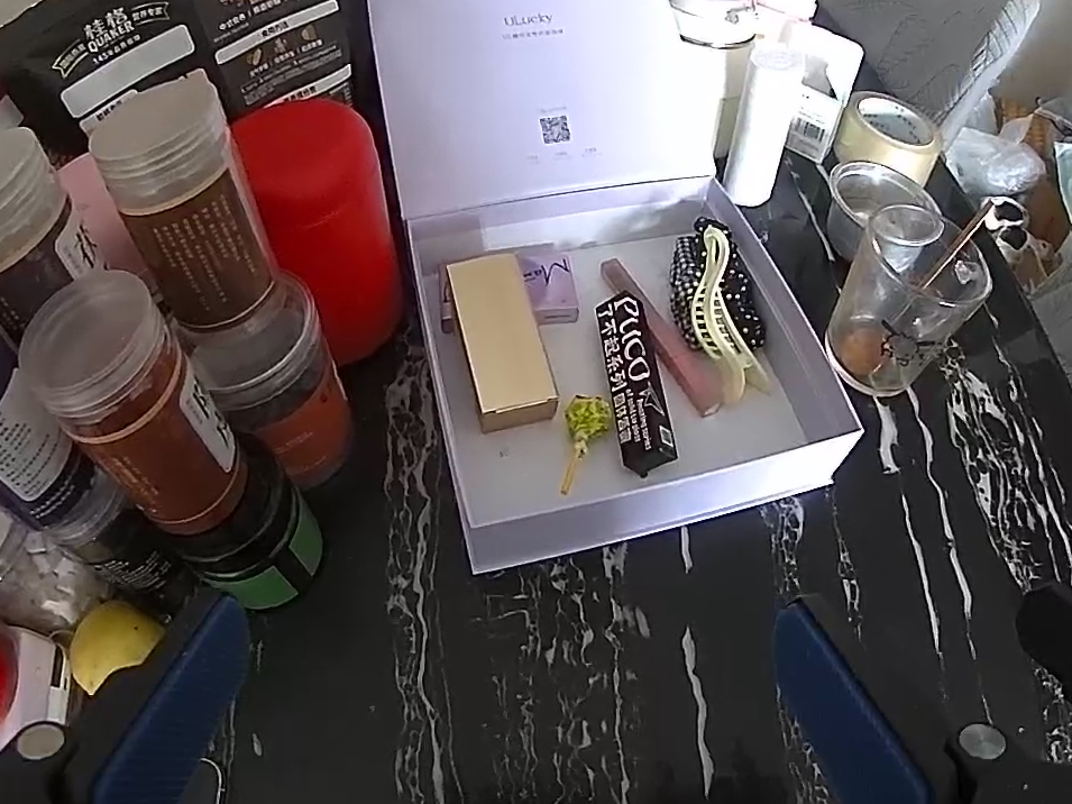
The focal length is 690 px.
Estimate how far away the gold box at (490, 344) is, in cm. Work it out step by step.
Actual size ~ 4.6 cm
Edge pixels: (463, 352), (538, 331)
Size in pixels = sqrt((538 - 463)**2 + (352 - 331)**2) = 78 px
Distance = focal length * actual size / size in pixels = 690 * 4.6 / 78 = 40.7 cm
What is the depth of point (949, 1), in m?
0.58
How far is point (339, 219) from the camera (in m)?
0.35
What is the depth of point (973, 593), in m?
0.34
